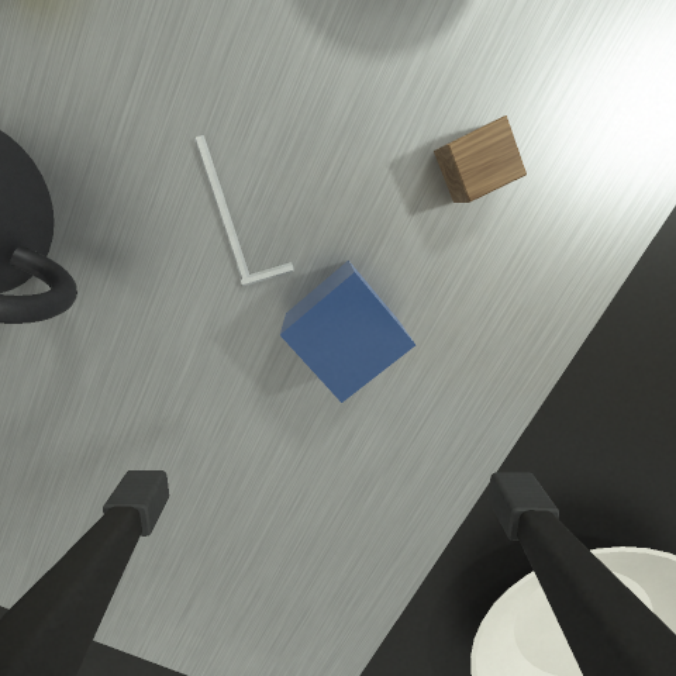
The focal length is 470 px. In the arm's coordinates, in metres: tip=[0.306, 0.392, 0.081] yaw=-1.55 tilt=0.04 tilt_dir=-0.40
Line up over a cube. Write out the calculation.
Cube: at (345, 333)
Where the gripper would land: (323, 366)
Error right in the image ≈ 0.010 m
Error up in the image ≈ 0.015 m
Image right, in the arm's axes = (cos(yaw), sin(yaw)) = (cos(-1.55), sin(-1.55)) = (0.021, -1.000)
Image up, in the arm's axes = (-sin(yaw), cos(yaw)) = (1.000, 0.021)
Move = error right * image right + error up * image up = 0.010 * (0.021, -1.000) + 0.015 * (1.000, 0.021) = (0.015, -0.010) m
Goal = tip + move = (0.306, 0.392) + (0.015, -0.010) = (0.321, 0.382) m
Length of the move = sqrt(0.015^2 + (-0.010)^2) = 0.018 m
Lined up to begin with (within 0.02 m)? 0.018 < 0.02, so yes
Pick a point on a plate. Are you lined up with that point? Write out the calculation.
Plate: at (651, 575)
Where the gripper would land: (323, 366)
Error right in the image ≈ 0.186 m
Error up in the image ≈ -0.139 m
Image right, in the arm's axes = (cos(yaw), sin(yaw)) = (cos(-1.55), sin(-1.55)) = (0.021, -1.000)
Image up, in the arm's axes = (-sin(yaw), cos(yaw)) = (1.000, 0.021)
Move = error right * image right + error up * image up = 0.186 * (0.021, -1.000) + (-0.139) * (1.000, 0.021) = (-0.135, -0.189) m
Goal = tip + move = (0.306, 0.392) + (-0.135, -0.189) = (0.171, 0.203) m
Length of the move = sqrt((-0.135)^2 + (-0.189)^2) = 0.232 m
Lined up (within 0.02 m)? 0.232 >= 0.02, so no
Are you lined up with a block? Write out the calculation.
Block: at (480, 161)
Where the gripper would land: (323, 366)
Error right in the image ≈ 0.065 m
Error up in the image ≈ 0.083 m
Image right, in the arm's axes = (cos(yaw), sin(yaw)) = (cos(-1.55), sin(-1.55)) = (0.021, -1.000)
Image up, in the arm's axes = (-sin(yaw), cos(yaw)) = (1.000, 0.021)
Move = error right * image right + error up * image up = 0.065 * (0.021, -1.000) + 0.083 * (1.000, 0.021) = (0.084, -0.063) m
Goal = tip + move = (0.306, 0.392) + (0.084, -0.063) = (0.390, 0.329) m
Length of the move = sqrt(0.084^2 + (-0.063)^2) = 0.105 m
Lined up (within 0.02 m)? 0.105 >= 0.02, so no
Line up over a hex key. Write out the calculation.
Hex key: at (230, 226)
Where the gripper would land: (323, 366)
Error right in the image ≈ -0.042 m
Error up in the image ≈ 0.057 m
Image right, in the arm's axes = (cos(yaw), sin(yaw)) = (cos(-1.55), sin(-1.55)) = (0.021, -1.000)
Image up, in the arm's axes = (-sin(yaw), cos(yaw)) = (1.000, 0.021)
Move = error right * image right + error up * image up = -0.042 * (0.021, -1.000) + 0.057 * (1.000, 0.021) = (0.056, 0.043) m
Goal = tip + move = (0.306, 0.392) + (0.056, 0.043) = (0.362, 0.435) m
Length of the move = sqrt(0.056^2 + 0.043^2) = 0.071 m
Lined up to begin with (within 0.02 m)? 0.071 >= 0.02, so no
